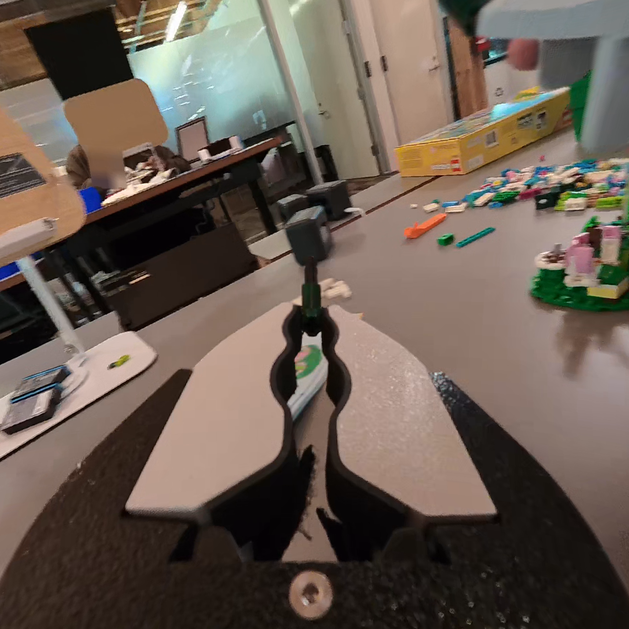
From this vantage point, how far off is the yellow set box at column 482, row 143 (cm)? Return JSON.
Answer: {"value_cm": 66.4}
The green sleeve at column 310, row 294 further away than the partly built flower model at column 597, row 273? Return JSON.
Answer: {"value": false}
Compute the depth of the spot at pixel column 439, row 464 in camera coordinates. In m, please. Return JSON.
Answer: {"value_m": 0.070}
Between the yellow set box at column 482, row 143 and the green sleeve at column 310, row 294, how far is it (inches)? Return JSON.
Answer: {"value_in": 26.3}
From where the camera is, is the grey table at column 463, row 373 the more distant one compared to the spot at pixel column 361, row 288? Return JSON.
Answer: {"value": false}
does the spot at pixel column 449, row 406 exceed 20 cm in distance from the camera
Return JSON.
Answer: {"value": false}
